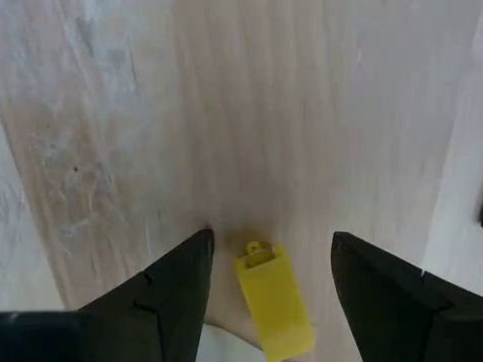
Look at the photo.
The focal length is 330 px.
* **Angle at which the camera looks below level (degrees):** 62
